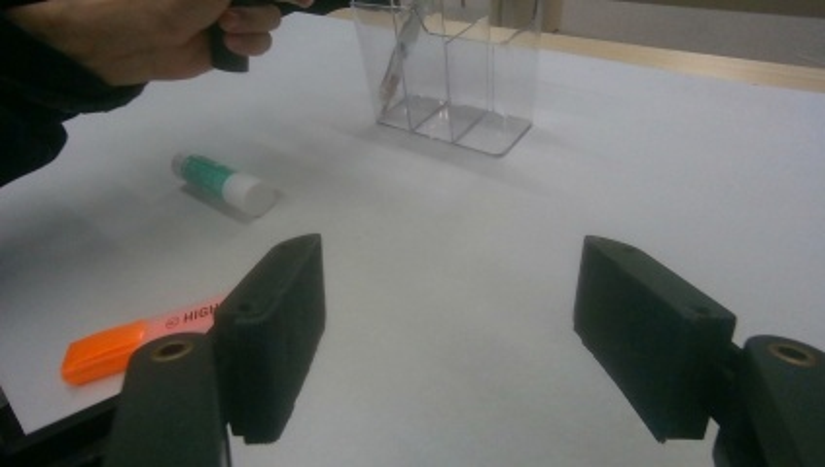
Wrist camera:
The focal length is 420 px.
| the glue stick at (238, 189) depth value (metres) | 0.29 |
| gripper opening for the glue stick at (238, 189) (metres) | 0.02 |
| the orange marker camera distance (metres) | 0.22 |
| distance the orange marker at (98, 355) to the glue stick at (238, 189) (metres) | 0.13 |
